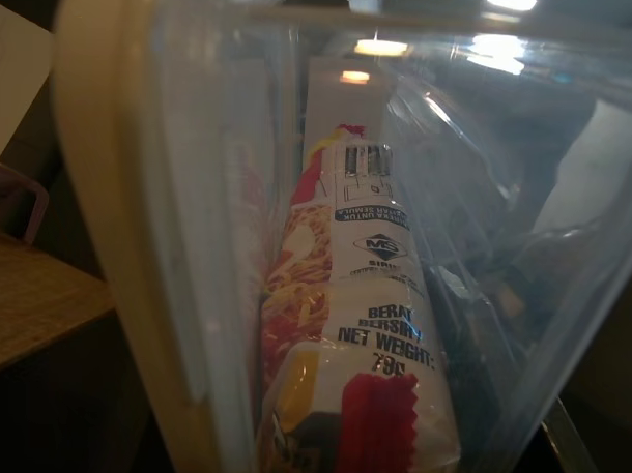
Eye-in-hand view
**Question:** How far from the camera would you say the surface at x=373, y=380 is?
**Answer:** 8 centimetres

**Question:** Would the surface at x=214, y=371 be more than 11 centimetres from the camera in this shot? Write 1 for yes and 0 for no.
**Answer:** 1

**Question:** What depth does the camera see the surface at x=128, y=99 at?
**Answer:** 16 centimetres

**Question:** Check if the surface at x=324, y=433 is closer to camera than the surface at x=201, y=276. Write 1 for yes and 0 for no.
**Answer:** 1

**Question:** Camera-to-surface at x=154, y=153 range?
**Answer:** 16 centimetres

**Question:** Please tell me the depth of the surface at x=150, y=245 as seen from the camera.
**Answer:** 16 centimetres

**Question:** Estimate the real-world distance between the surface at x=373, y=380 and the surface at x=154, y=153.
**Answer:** 13 centimetres

